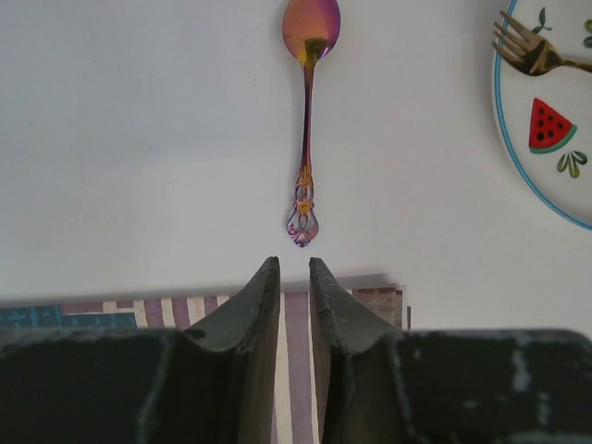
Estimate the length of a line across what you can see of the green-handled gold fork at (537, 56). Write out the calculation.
Actual size ~ 2.4 cm
Edges: (527, 74), (547, 40)
Apparent size = sqrt((547 - 527)**2 + (74 - 40)**2) = 39 px
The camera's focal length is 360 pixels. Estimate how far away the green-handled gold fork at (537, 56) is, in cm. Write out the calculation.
Depth = focal length * actual size / apparent size = 360 * 2.4 / 39 = 22.2 cm
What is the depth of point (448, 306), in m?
0.251
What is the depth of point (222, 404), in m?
0.053
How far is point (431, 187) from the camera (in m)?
0.241
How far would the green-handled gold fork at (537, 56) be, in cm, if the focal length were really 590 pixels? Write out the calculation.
Depth = focal length * actual size / apparent size = 590 * 2.4 / 39 = 36.3 cm
